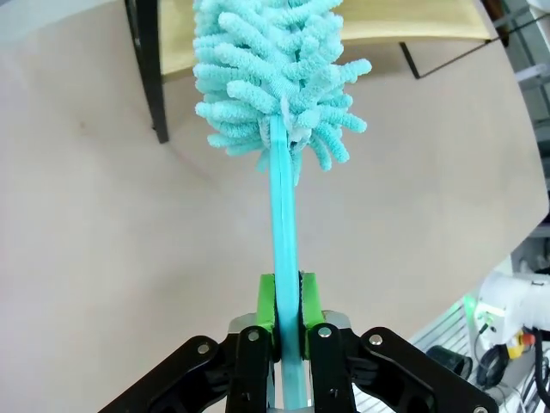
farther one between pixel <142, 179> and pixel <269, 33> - Pixel <142, 179>
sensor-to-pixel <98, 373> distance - 0.294m
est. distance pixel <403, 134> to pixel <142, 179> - 0.364m
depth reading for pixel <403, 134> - 0.431m
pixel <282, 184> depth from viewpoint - 0.128m
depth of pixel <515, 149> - 0.537m
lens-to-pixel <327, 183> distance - 0.389m
